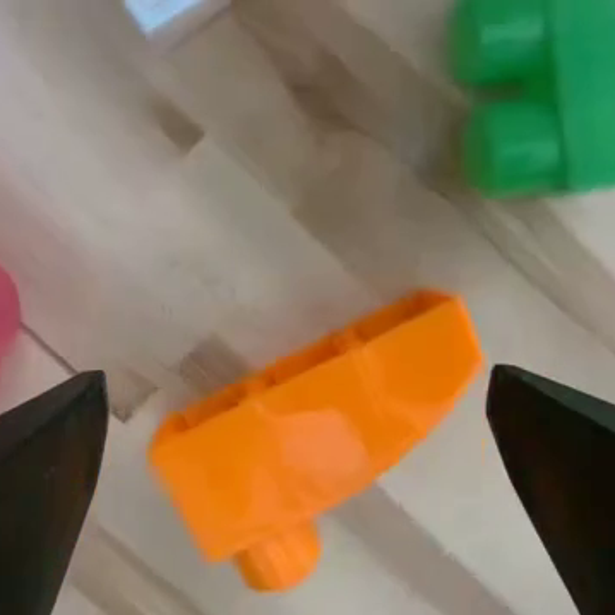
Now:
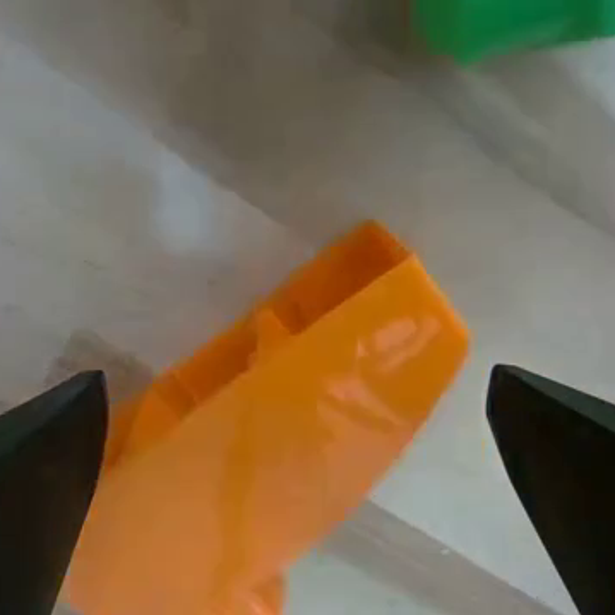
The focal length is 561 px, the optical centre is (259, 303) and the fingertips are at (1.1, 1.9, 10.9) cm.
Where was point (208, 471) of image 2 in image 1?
[275, 434]
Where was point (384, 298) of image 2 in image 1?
[426, 325]
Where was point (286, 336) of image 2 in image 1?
[357, 343]
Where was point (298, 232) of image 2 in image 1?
[372, 288]
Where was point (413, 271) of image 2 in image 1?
[454, 308]
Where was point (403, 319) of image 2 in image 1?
[439, 340]
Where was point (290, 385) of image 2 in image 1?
[354, 377]
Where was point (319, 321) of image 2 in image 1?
[381, 336]
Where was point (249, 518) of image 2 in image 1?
[296, 474]
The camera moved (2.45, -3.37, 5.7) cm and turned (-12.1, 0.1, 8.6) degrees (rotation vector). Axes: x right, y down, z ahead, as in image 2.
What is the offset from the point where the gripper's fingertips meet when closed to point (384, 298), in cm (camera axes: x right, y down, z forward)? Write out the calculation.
Same point in image 1: (426, 325)
Lens distortion: small
Without the rotation = (426, 325) rotated by (12.1, -0.1, -8.6) degrees = (421, 180)
Parallax in y = 180 - 298 = -118 px
Pixels from centre = 180 - 303 = -123 px
Depth = (focal length · move down - pixels from centre · move ahead) / parallax = (561 · (-3.37) - (-123) · 5.7) / (-118) = (-1890.57 - (-701.1)) / (-118) = -1189.47 / (-118) = 10.1 cm
Right of the camera = (x - centre x) · depth / focal length = (384 - 259) · 10.1 / 561 = 2.3 cm
Down from the camera = (y - centre y) · depth / focal length = (298 - 303) · 10.1 / 561 = -0.1 cm
Offset = (right, down, depth) - fingertips = (2.3, -0.1, 10.1) - (1.1, 1.9, 10.9) = (1.2, -2.0, -0.8) cm
Between the fingers? no
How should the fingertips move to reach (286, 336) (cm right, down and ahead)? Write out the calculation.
Same point in image 1: (357, 343)
Lens distortion: small
Without the rotation = (357, 343) rotated by (12.1, -0.1, -8.6) degrees = (353, 209)
Parallax in y = 209 - 336 = -127 px
Pixels from centre = 209 - 303 = -94 px
Depth = (focal length · move down - pixels from centre · move ahead) / parallax = (561 · (-3.37) - (-94) · 5.7) / (-127) = (-1890.57 - (-535.8)) / (-127) = -1354.77 / (-127) = 10.7 cm
Right of the camera = (x - centre x) · depth / focal length = (286 - 259) · 10.7 / 561 = 0.5 cm
Down from the camera = (y - centre y) · depth / focal length = (336 - 303) · 10.7 / 561 = 0.6 cm
Offset = (right, down, depth) - fingertips = (0.5, 0.6, 10.7) - (1.1, 1.9, 10.9) = (-0.6, -1.3, -0.2) cm
Between the fingers? maybe
